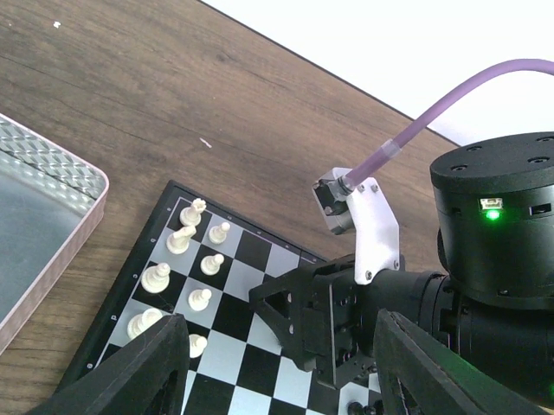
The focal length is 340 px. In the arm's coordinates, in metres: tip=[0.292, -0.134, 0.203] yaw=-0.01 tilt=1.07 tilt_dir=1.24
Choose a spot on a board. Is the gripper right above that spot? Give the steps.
Board: pixel (243, 375)
Where the gripper would land: (145, 383)
Error right in the image ≈ 0.068 m
Error up in the image ≈ 0.008 m
Image right, in the arm's axes = (cos(yaw), sin(yaw)) = (cos(-0.01), sin(-0.01)) = (1.000, -0.010)
Image up, in the arm's axes = (-sin(yaw), cos(yaw)) = (0.010, 1.000)
Move = error right × image right + error up × image up = 0.068 × (1.000, -0.010) + 0.008 × (0.010, 1.000) = (0.068, 0.007) m
New position = tip + move = (0.292, -0.134) + (0.068, 0.007) = (0.360, -0.127) m
Distance to move = √(0.068² + 0.007²) = 0.068 m
Lined up (within 0.02 m)? 0.068 ≥ 0.02, so no
